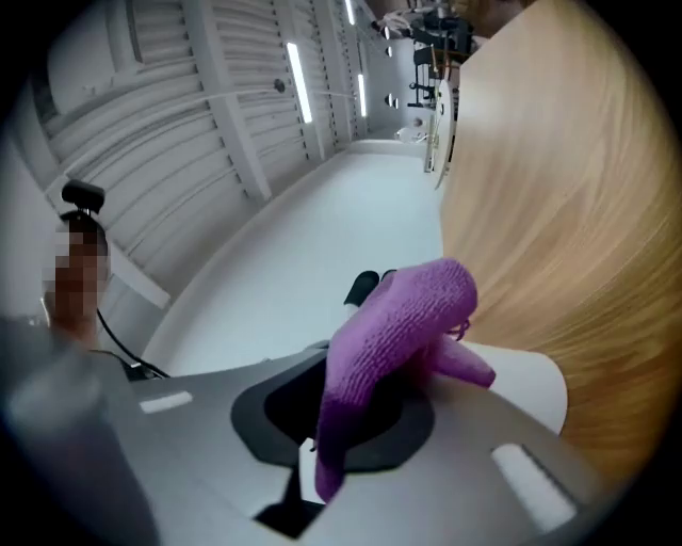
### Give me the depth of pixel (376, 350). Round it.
7 cm.

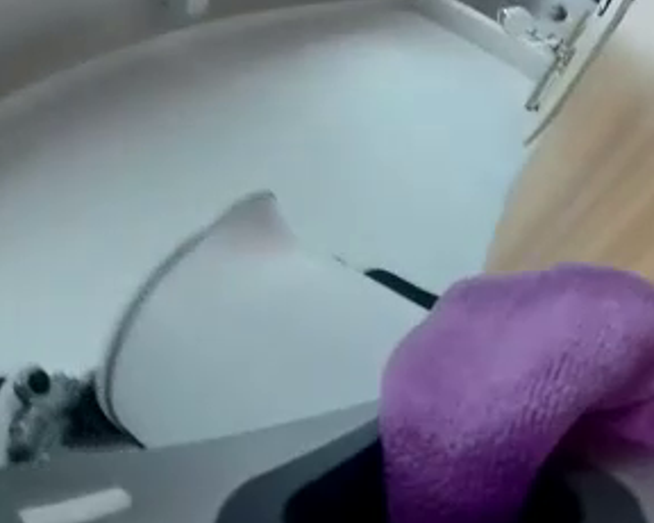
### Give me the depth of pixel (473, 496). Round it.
7 cm.

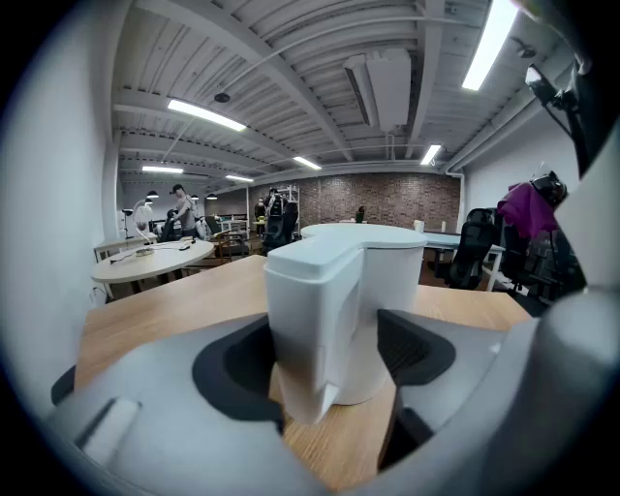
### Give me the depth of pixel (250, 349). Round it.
6 cm.

